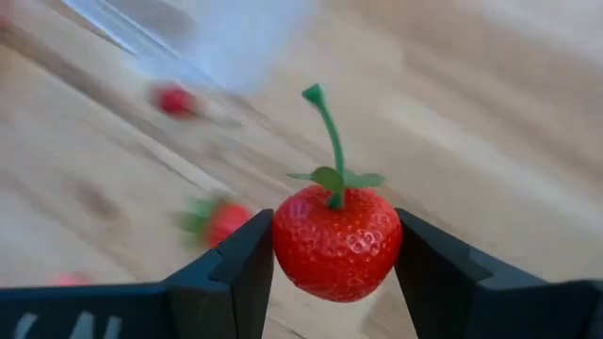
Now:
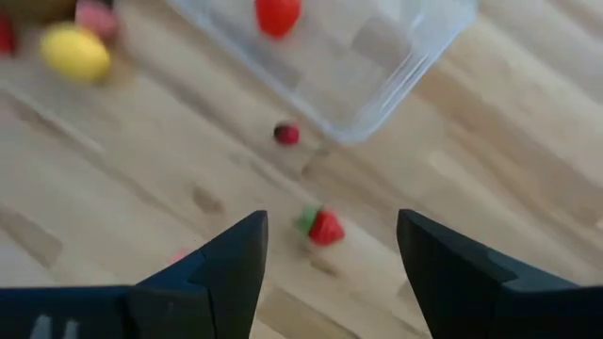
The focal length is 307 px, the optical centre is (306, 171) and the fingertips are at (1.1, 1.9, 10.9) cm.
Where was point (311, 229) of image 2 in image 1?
[208, 228]
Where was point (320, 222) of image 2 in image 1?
[222, 217]
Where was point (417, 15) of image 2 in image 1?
out of view
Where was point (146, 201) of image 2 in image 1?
[33, 207]
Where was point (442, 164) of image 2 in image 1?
[410, 117]
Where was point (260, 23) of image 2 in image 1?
out of view
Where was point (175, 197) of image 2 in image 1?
[58, 196]
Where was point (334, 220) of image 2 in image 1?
[245, 213]
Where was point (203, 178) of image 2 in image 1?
[81, 169]
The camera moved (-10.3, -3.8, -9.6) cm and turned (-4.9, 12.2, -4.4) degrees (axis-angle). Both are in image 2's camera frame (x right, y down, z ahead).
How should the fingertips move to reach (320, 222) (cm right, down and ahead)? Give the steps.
Match in image 1: (222, 217)
Lens distortion: small
With the camera's turn undone = (222, 217) rotated by (4.9, -12.2, 4.4) degrees = (145, 183)
Disparity in x = 145 - 320 = -175 px
Pixels from centre = 145 - 306 = -161 px
Depth = (focal length × move right - pixels from centre × move ahead) / disparity = (307 × (-10.3) - (-161) × (-9.6)) / (-175) = (-3162.1 - 1545.6) / (-175) = -4707.7 / (-175) = 26.9 cm
Right of the camera = (x - centre x) × depth / focal length = (320 - 306) × 26.9 / 307 = 1.2 cm
Down from the camera = (y - centre y) × depth / focal length = (222 - 171) × 26.9 / 307 = 4.5 cm
From the fingertips = (right, down, depth) - fingertips = (1.2, 4.5, 26.9) - (1.1, 1.9, 10.9) = (0.1, 2.6, 16.0) cm
Between the fingers? no
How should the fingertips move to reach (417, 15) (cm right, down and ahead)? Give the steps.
Match in image 1: out of view, so can't triangulate
Depth by eye ≈ 28.2 cm
Right of the camera ≈ 10.3 cm
Down from the camera ≈ -14.5 cm
From the fingertips = (right, down, depth) - fingertips = (10.3, -14.5, 28.2) - (1.1, 1.9, 10.9) = (9.2, -16.4, 17.3) cm
Between the fingers? no
